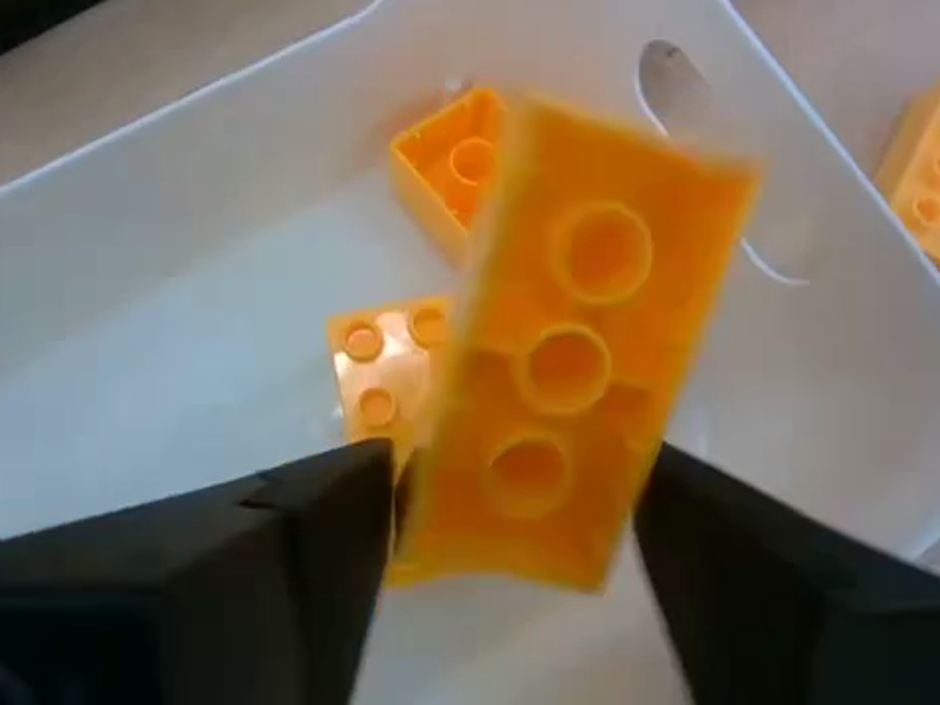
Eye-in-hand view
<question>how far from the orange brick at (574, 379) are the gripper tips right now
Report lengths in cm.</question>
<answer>2.9 centimeters</answer>
